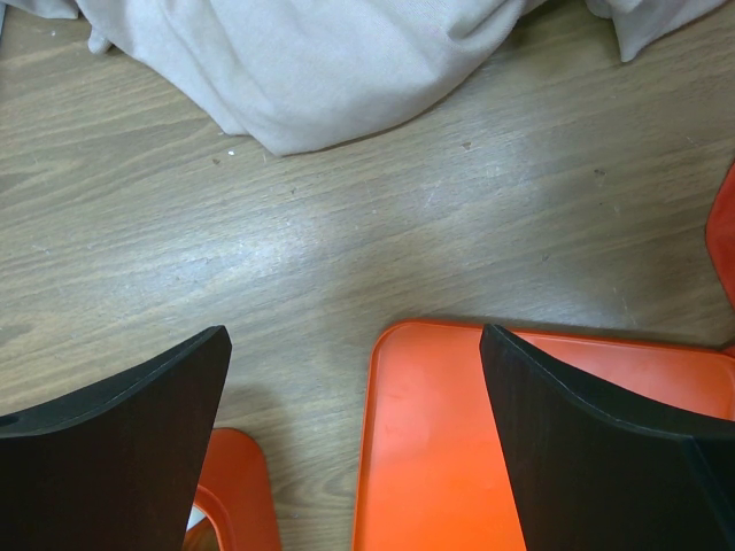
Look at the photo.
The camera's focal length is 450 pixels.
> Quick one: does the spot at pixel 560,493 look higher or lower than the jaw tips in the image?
Lower
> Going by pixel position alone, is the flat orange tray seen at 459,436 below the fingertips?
Yes
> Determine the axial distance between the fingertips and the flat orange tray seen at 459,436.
0.8 centimetres
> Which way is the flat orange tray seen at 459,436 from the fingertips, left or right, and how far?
Right: 5.4 centimetres
